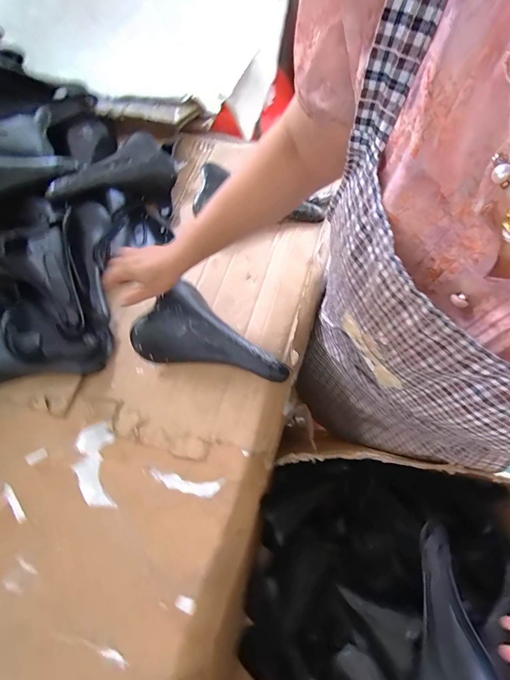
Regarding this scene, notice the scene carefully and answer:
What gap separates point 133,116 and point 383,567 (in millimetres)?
1272

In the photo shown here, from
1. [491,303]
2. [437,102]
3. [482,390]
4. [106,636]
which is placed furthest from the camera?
[106,636]

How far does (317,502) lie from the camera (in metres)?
0.891

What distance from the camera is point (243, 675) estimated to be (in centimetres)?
83.9

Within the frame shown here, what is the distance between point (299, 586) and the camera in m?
0.808

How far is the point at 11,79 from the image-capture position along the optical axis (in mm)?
613

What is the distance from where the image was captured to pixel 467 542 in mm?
753

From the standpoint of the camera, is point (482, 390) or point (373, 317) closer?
point (482, 390)

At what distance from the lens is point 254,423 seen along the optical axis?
497 mm

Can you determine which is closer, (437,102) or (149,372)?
(437,102)

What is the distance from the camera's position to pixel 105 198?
0.669m

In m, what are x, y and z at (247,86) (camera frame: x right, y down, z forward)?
(-0.018, -0.673, 0.839)

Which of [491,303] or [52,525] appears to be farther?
[52,525]

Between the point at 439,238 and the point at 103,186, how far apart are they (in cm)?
65.8

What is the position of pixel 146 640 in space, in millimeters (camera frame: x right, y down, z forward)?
(-135, 380, 398)

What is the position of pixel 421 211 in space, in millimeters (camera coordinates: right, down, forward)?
(101, -77, 185)

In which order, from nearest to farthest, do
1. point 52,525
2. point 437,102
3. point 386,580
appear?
point 437,102, point 52,525, point 386,580

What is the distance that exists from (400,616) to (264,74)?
4.691 ft

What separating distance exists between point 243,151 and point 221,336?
50.7cm

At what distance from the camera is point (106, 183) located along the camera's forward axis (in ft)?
2.085

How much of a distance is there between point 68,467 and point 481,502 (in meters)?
0.952

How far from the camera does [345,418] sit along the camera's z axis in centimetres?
67.8

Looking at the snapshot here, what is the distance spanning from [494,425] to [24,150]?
86.6 cm
